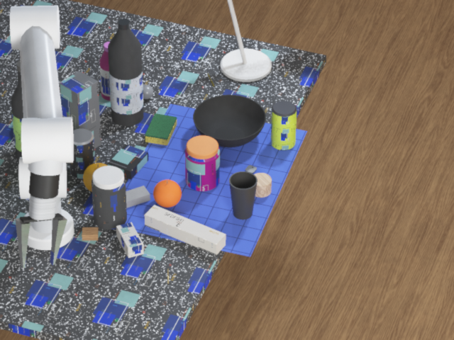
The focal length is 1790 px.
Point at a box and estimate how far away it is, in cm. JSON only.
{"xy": [185, 229], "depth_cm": 443.5}
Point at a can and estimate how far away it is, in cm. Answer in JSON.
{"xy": [82, 152], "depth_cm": 457.7}
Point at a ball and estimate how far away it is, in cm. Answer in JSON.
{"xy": [147, 91], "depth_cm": 487.3}
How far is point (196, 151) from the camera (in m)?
4.536
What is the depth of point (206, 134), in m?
4.681
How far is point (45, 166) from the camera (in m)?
3.976
